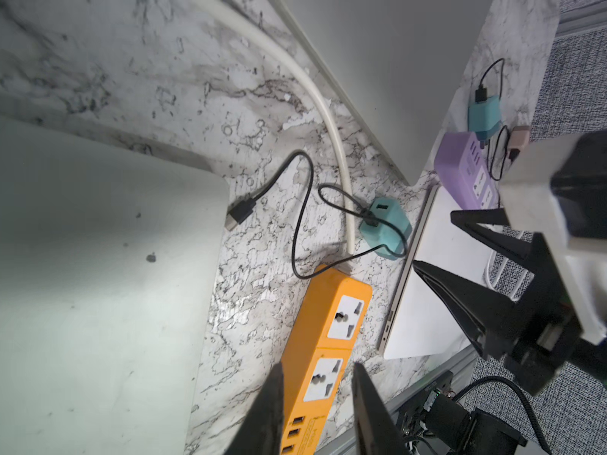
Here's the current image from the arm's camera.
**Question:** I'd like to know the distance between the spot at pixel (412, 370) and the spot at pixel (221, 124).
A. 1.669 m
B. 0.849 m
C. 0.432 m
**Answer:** C

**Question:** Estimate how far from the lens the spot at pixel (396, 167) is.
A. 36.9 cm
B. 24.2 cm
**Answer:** B

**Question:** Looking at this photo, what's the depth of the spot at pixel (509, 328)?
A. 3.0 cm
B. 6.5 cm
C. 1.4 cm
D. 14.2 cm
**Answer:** D

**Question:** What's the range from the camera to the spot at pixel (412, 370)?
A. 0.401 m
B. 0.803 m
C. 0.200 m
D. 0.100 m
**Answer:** A

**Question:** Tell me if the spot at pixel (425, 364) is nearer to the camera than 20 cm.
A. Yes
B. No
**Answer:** B

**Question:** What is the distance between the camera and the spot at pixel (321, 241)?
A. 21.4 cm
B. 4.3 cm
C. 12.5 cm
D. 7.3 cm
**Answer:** A

